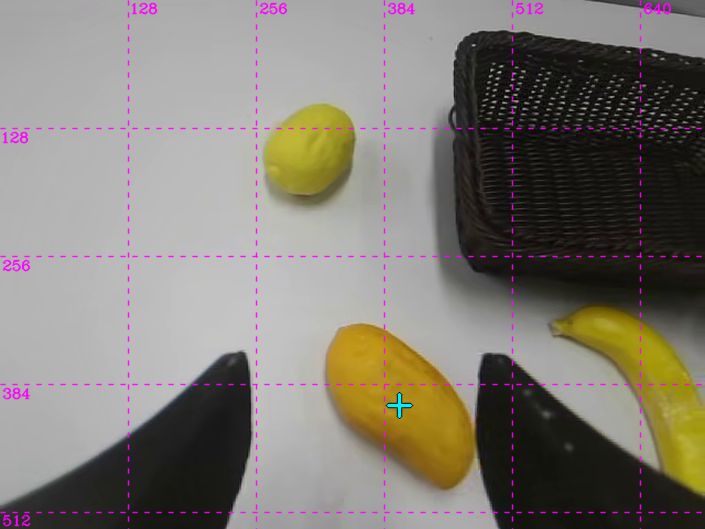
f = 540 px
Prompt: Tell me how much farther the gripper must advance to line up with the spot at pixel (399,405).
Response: 18.2 centimetres

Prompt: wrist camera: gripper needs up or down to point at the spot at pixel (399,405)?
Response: Down

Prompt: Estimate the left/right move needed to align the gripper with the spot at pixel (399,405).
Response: 2.4 centimetres right

